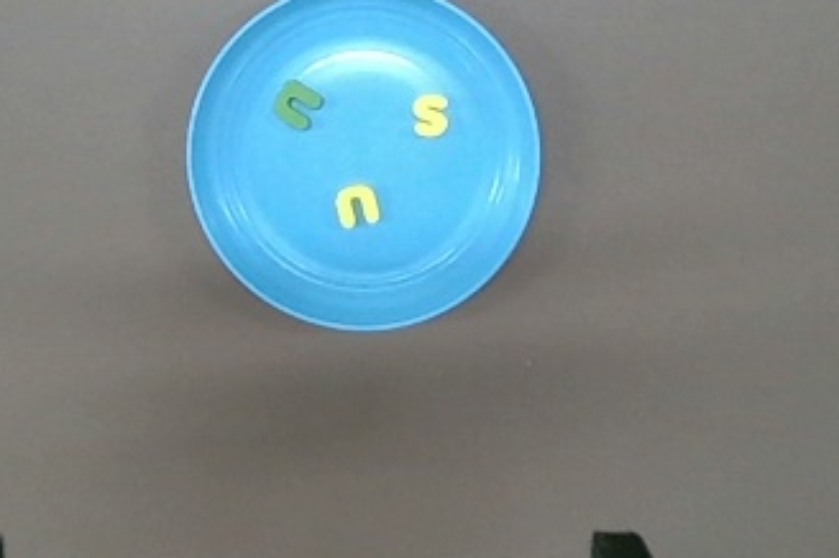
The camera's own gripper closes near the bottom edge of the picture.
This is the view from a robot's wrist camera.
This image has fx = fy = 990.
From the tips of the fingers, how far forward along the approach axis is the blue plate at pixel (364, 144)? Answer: Approx. 0.412 meters
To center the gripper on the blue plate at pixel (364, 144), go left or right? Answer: Right
